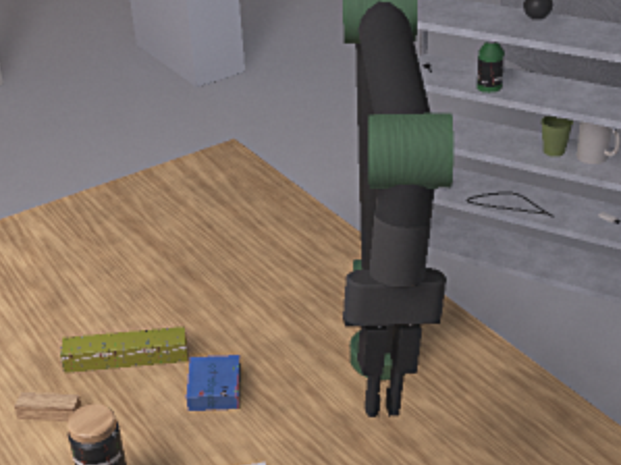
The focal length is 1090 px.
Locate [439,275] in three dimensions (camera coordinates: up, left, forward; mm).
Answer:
(-45, -135, 1150)

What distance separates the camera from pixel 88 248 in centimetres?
190.3

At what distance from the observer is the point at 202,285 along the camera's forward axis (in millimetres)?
1793

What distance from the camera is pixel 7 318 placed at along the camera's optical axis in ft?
5.705

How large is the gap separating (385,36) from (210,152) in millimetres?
1059

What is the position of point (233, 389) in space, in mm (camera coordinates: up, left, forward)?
(-222, 109, 1529)

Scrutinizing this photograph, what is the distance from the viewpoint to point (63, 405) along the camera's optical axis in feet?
4.985

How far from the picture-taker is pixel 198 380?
60.93 inches

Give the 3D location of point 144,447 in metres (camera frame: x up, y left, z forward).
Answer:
(-0.296, 0.229, 1.476)

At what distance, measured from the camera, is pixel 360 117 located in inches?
51.86

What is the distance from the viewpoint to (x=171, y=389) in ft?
5.172

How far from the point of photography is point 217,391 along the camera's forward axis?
1527 mm

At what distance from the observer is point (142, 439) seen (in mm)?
1490
